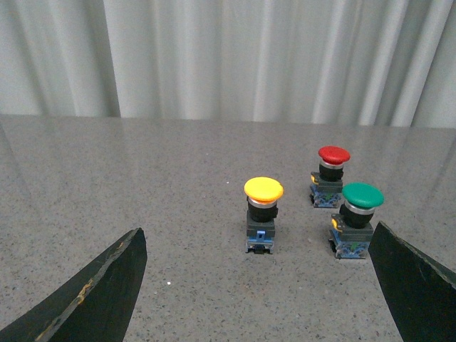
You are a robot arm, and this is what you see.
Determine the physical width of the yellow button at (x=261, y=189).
~3.7 cm
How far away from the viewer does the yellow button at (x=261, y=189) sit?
~27.5 cm
